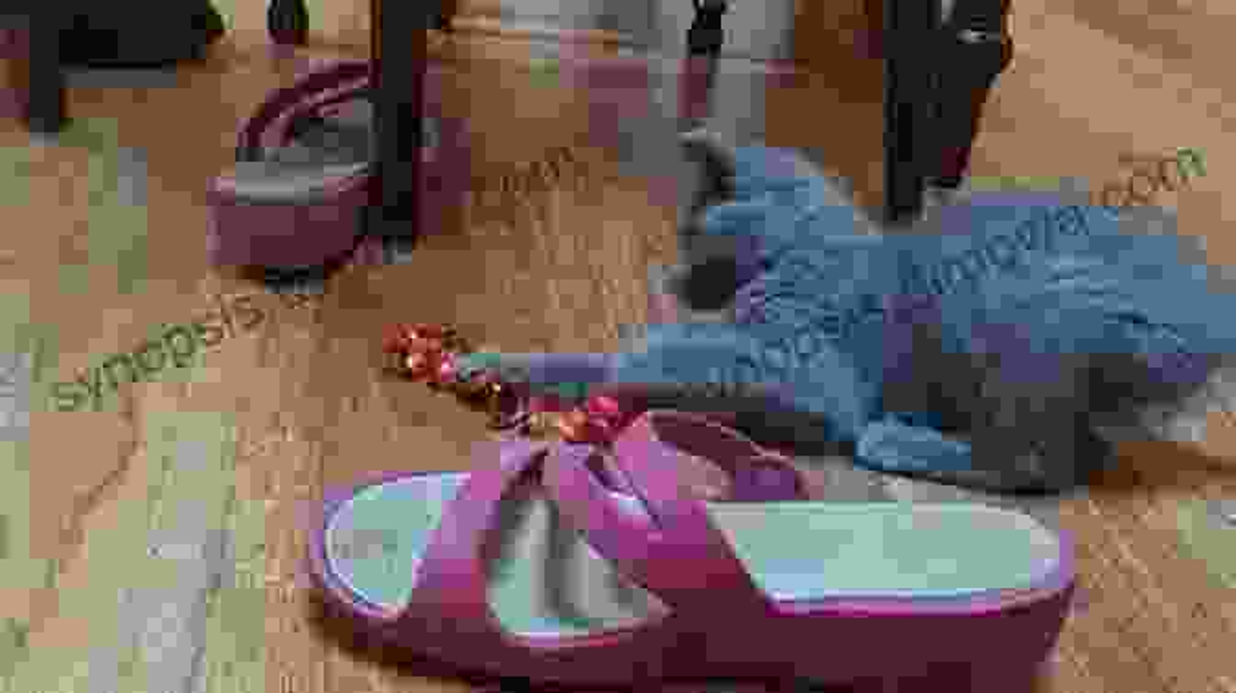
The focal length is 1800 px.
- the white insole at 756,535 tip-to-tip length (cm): 23
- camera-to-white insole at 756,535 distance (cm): 58
